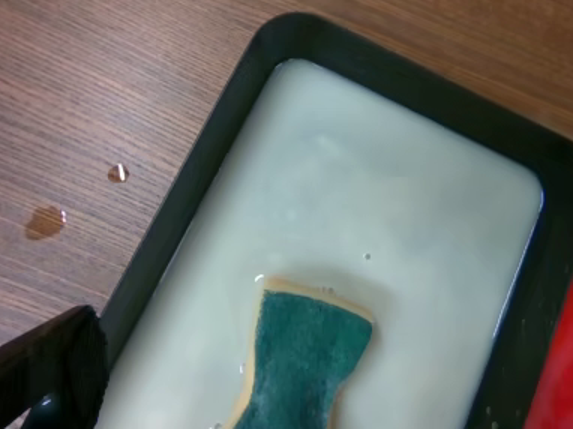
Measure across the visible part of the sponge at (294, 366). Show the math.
Physical size ≈ 4.7 cm
Edges: (255, 358), (347, 377)
Size in the image = √((347 - 255)² + (377 - 358)²) = 94 px
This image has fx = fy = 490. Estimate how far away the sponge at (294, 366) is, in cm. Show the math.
Distance = focal length · physical size / size in the image = 490 · 4.7 / 94 = 24.5 cm
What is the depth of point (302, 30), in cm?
24.8
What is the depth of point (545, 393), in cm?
25.6
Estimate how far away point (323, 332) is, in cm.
24.6
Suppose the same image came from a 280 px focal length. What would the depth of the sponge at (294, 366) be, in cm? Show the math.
Distance = focal length · physical size / size in the image = 280 · 4.7 / 94 = 14.0 cm
